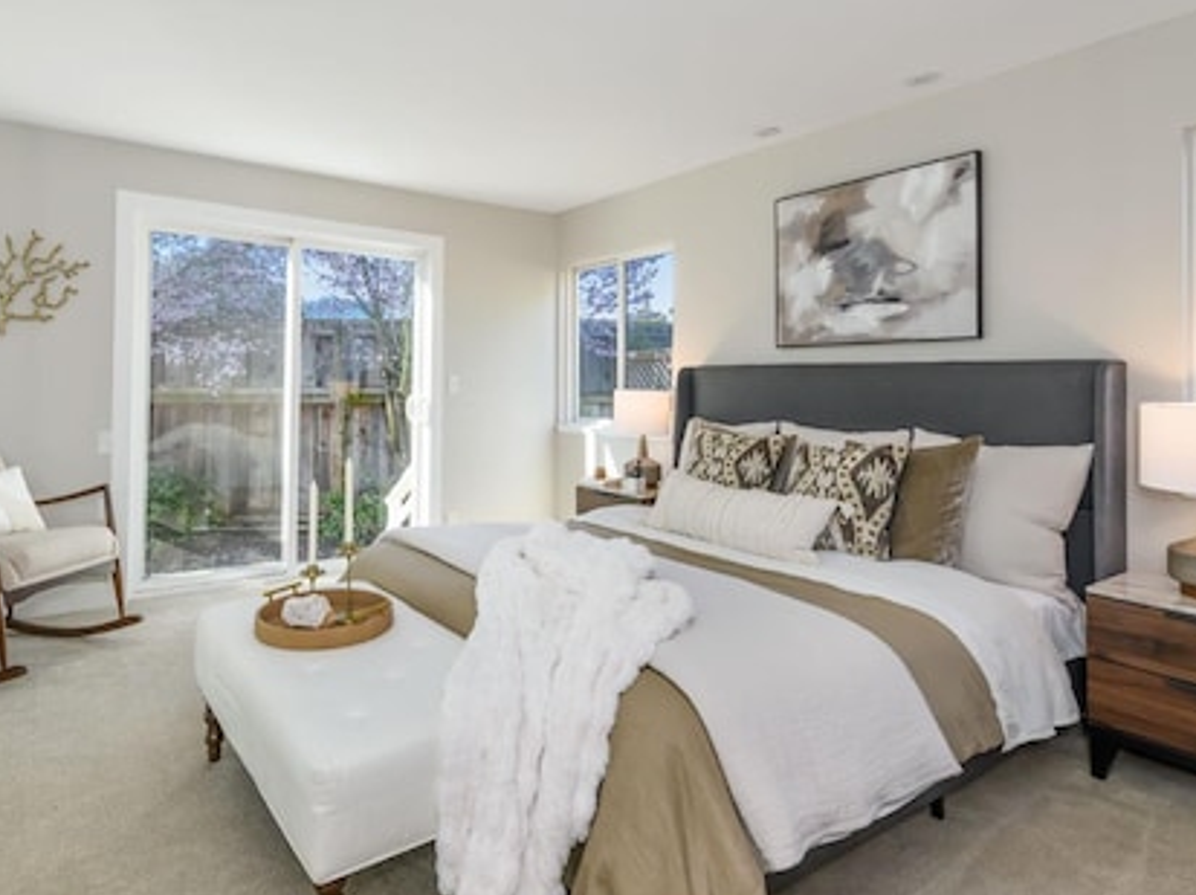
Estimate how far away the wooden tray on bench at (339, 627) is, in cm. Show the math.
Edges: (254, 629), (394, 612)
True size ≈ 40.2 cm
Size in pixels = sqrt((394 - 254)^2 + (629 - 612)^2) = 141 px
Focal length ≈ 770 px
Depth = focal length * true size / size in pixels = 770 * 40.2 / 141 = 219.5 cm
